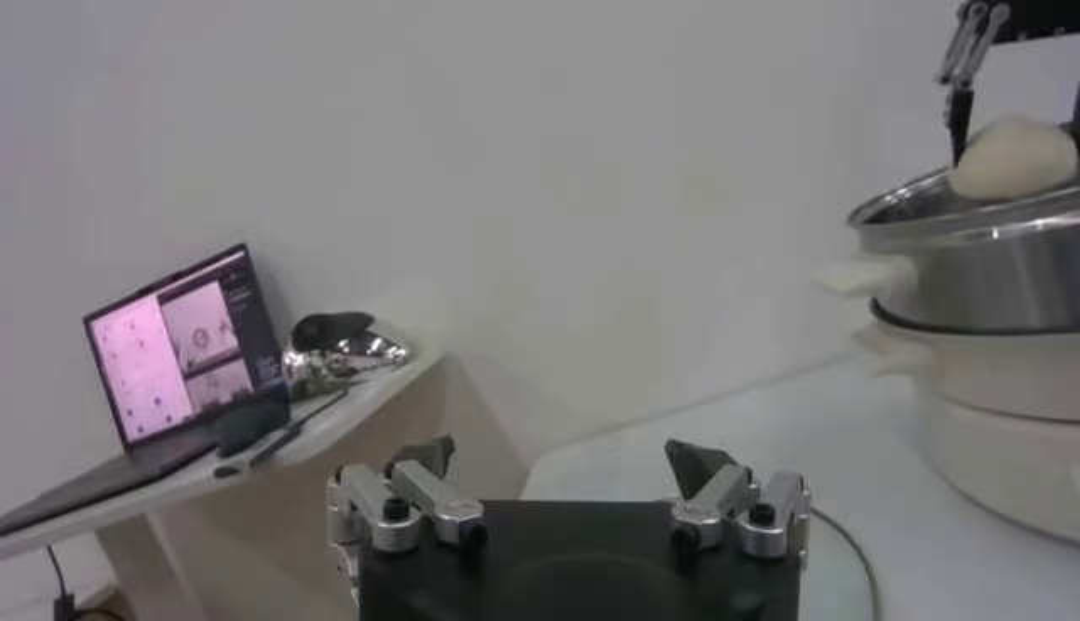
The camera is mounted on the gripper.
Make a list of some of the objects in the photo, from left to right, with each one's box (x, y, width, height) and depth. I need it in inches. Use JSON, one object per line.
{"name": "laptop", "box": [0, 245, 287, 290], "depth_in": 35.4}
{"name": "shiny silver object", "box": [282, 319, 130, 79], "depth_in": 30.9}
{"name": "white electric steamer pot", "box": [817, 170, 263, 372], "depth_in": 12.4}
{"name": "shiny silver object", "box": [849, 170, 231, 164], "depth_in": 12.1}

